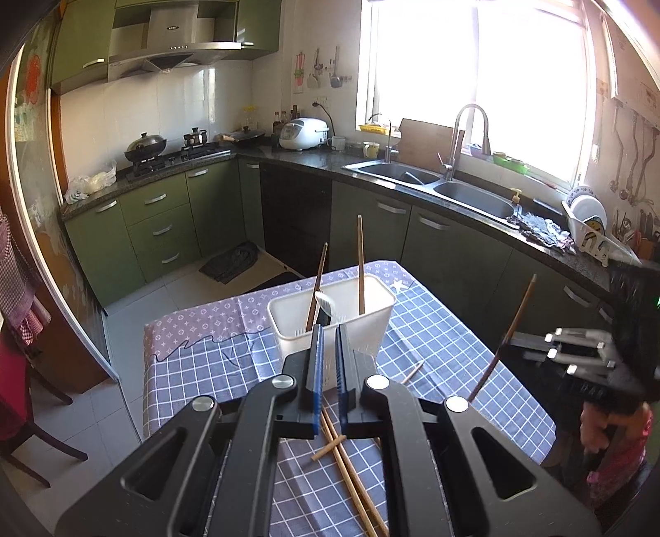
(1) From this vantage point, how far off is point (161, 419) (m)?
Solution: 0.28 m.
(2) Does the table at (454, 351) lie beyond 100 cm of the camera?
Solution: No.
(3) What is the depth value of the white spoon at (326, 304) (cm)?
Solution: 29 cm.
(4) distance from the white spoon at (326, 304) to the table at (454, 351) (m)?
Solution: 0.29 m.
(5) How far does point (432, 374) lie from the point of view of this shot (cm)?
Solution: 38 cm.
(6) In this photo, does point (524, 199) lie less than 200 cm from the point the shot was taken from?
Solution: Yes.
